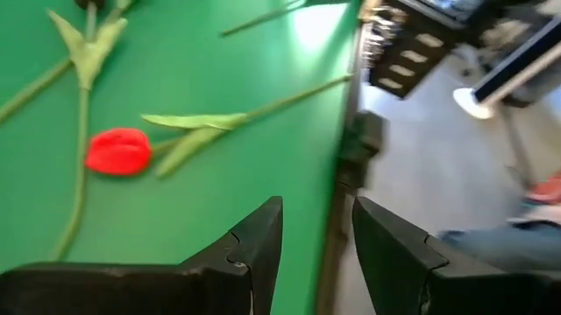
If you faced the camera, which of your ears, left or right, would be farther from the green stem at 67,240?
Options: left | right
Answer:
left
A cursor meant for the green stem at 67,240 was placed on the leaf at 223,122 by mistake. Which direction, as seen in this photo, corrects it: right or left?
Options: right | left
Answer:
left
